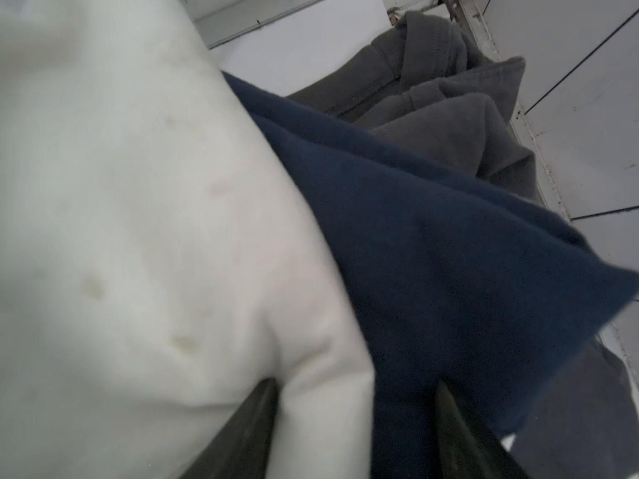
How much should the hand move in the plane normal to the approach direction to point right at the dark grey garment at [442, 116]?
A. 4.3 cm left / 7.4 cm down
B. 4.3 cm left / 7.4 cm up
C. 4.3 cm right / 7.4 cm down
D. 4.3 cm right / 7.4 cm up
D. 4.3 cm right / 7.4 cm up
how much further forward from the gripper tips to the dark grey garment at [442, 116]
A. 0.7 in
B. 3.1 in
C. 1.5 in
B. 3.1 in
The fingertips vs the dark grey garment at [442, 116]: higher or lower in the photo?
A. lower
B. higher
A. lower
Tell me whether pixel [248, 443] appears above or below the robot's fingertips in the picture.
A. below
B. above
A. below
